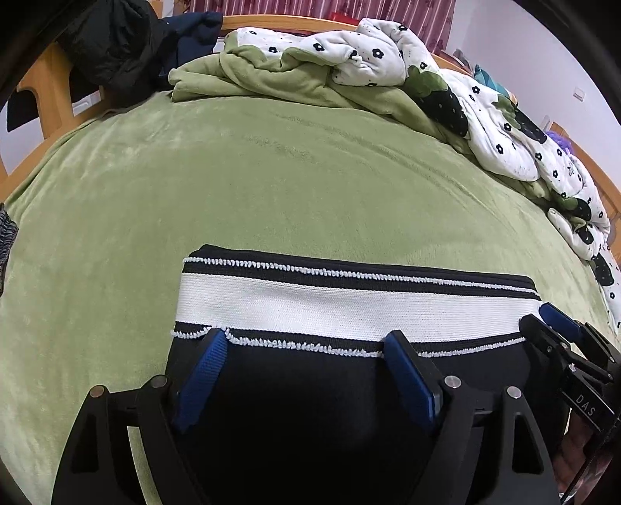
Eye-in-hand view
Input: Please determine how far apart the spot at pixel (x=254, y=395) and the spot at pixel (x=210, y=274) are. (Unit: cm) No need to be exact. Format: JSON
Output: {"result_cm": 6}
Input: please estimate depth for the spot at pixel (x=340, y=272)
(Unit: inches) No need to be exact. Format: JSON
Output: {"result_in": 4}
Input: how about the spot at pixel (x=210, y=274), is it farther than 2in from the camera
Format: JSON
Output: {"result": true}
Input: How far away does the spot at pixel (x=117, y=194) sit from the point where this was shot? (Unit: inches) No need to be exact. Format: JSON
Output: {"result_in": 8}
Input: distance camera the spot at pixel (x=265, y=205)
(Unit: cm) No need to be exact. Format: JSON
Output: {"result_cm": 21}
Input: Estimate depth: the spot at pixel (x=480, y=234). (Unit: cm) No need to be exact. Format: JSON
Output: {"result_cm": 25}
